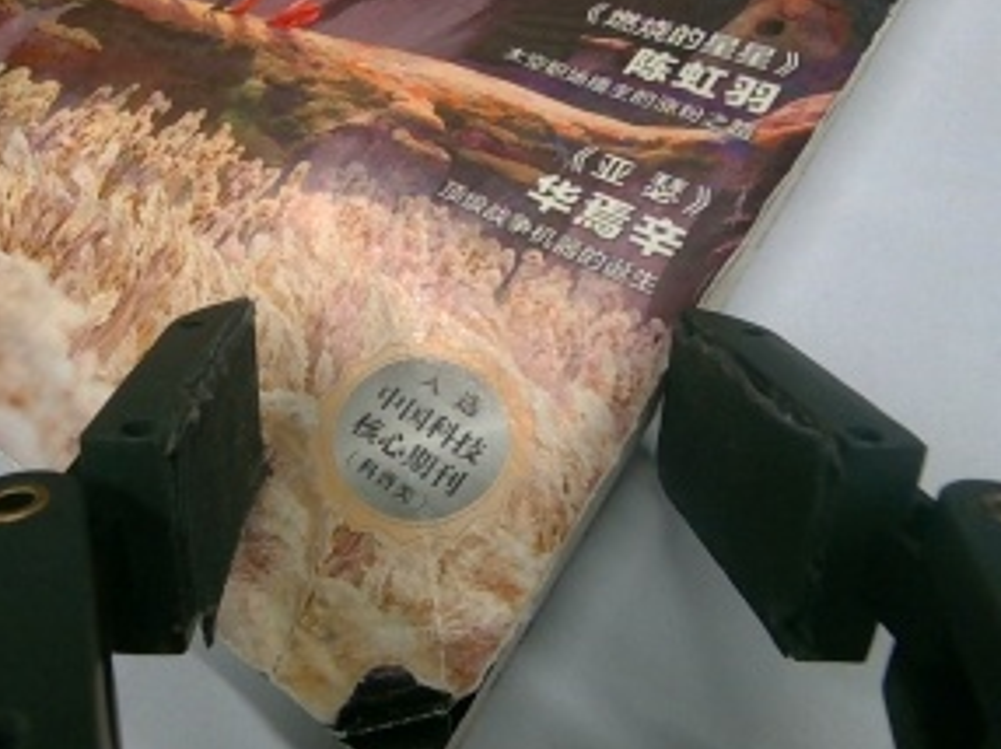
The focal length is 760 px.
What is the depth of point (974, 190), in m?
0.12
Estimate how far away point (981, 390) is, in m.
0.11
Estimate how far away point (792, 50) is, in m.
0.12
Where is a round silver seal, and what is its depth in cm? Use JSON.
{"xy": [421, 439], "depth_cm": 9.0}
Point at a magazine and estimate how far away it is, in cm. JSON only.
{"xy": [439, 131], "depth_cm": 11.6}
